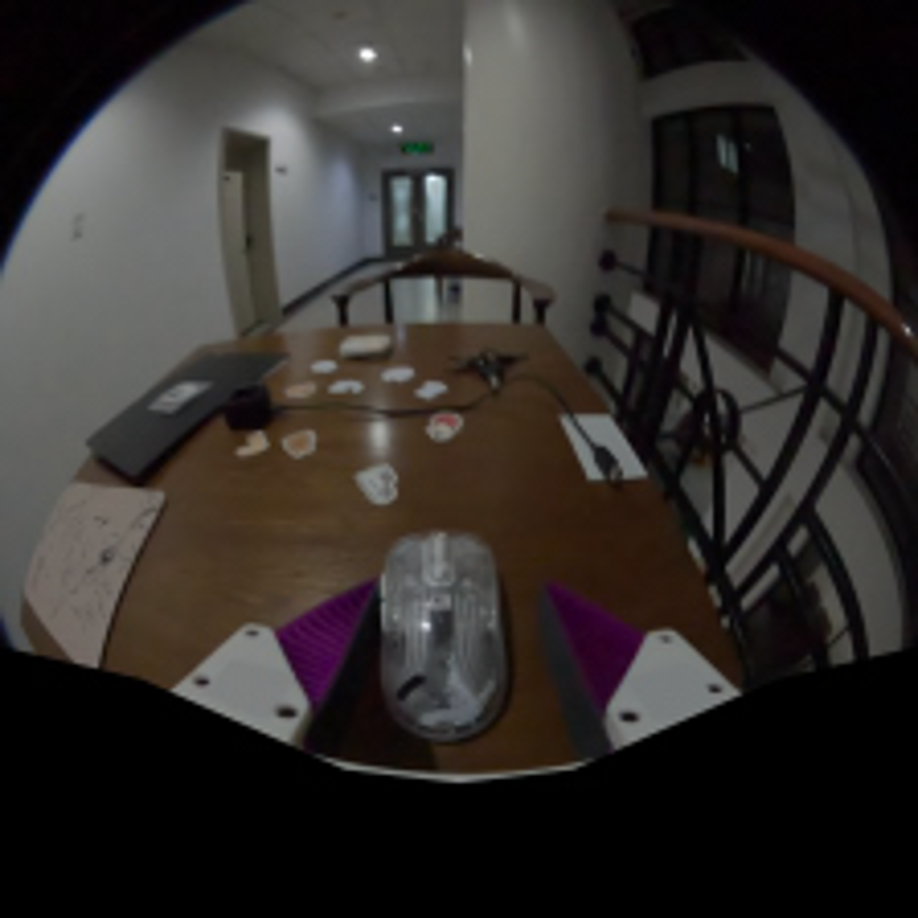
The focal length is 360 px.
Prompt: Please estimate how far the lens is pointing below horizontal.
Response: approx. 39°

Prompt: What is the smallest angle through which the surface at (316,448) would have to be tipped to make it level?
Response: approx. 0°

